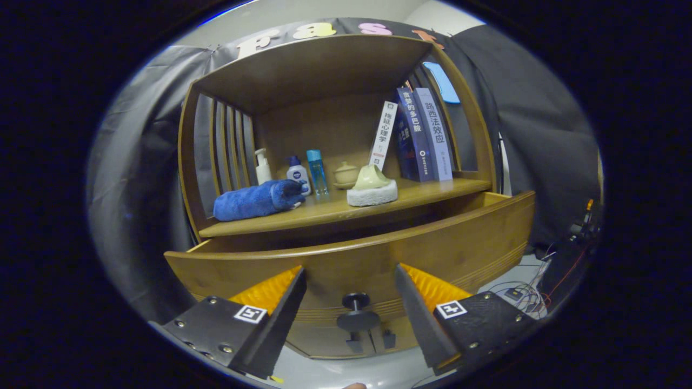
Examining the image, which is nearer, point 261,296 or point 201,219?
point 261,296

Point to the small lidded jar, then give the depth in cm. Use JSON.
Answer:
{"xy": [346, 175], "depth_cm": 46.9}

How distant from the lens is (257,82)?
1.009ft

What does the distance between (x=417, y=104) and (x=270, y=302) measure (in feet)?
1.510

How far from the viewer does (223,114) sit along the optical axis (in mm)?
333

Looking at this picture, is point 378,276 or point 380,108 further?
point 380,108

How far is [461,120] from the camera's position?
61.6cm

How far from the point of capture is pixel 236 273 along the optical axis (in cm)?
14.6

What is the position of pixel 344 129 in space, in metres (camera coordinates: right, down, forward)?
(-0.019, -0.277, 0.547)

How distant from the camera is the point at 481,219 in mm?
150

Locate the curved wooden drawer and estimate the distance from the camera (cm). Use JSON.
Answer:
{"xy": [378, 259], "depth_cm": 14.8}

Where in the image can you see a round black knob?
[356,313]

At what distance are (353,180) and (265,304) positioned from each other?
1.396ft

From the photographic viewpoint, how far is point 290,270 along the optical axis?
0.135 metres

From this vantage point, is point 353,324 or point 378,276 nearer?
point 353,324

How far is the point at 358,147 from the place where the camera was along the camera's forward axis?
0.562 metres

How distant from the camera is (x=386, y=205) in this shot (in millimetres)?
236

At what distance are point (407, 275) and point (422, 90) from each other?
420 millimetres

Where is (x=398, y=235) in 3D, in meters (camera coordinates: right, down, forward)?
(0.043, 0.034, 0.150)

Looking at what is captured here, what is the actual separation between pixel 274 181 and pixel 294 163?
203 millimetres
